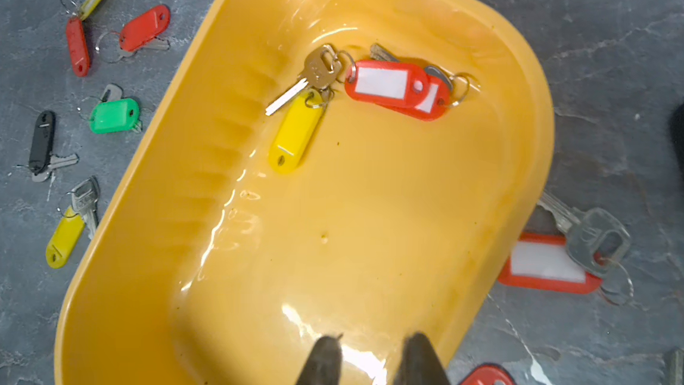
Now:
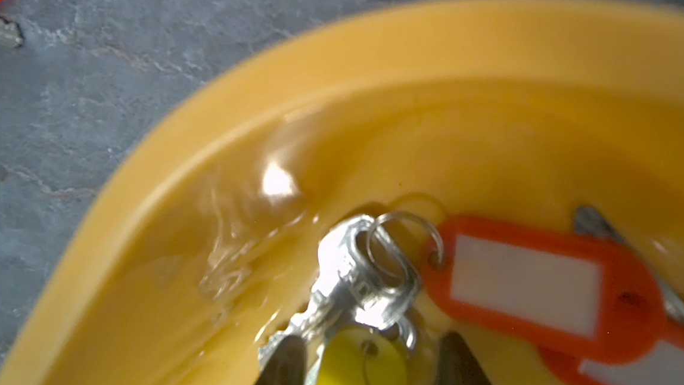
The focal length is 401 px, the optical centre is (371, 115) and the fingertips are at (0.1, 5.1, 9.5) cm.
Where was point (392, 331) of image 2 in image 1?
[322, 90]
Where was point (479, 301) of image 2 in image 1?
[364, 91]
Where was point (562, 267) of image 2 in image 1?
[395, 73]
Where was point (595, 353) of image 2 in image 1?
[403, 103]
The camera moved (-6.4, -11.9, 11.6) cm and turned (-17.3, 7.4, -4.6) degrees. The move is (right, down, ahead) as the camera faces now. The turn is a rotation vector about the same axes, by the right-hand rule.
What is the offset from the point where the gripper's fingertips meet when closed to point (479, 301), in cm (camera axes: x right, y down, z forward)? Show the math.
In image 1: (364, 91)
Lens distortion: small
Without the rotation = (364, 91) rotated by (17.3, -7.4, 4.6) degrees = (316, -40)
Shift in y = -40 - 301 = -341 px
Pixels from centre = -40 - 115 = -155 px
Depth = (focal length · move down - pixels from centre · move ahead) / shift = (401 · (-11.9) - (-155) · 11.6) / (-341) = (-4771.9 - (-1798)) / (-341) = -2973.9 / (-341) = 8.7 cm
Right of the camera ≈ 2.4 cm
Down from the camera ≈ 3.8 cm
Offset = (right, down, depth) - fingertips = (2.4, 3.8, 8.7) - (0.1, 5.1, 9.5) = (2.3, -1.3, -0.8) cm
Between the fingers? maybe
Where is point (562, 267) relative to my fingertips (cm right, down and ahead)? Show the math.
In image 1: (395, 73)
Lens distortion: small
Without the rotation = (395, 73) rotated by (17.3, -7.4, 4.6) degrees = (351, -57)
Shift in y = -57 - 267 = -324 px
Pixels from centre = -57 - 115 = -172 px
Depth = (focal length · move down - pixels from centre · move ahead) / shift = (401 · (-11.9) - (-172) · 11.6) / (-324) = (-4771.9 - (-1995.2)) / (-324) = -2776.7 / (-324) = 8.6 cm
Right of the camera ≈ 4.1 cm
Down from the camera ≈ 3.0 cm
Offset = (right, down, depth) - fingertips = (4.1, 3.0, 8.6) - (0.1, 5.1, 9.5) = (4.0, -2.1, -0.9) cm
Between the fingers? no
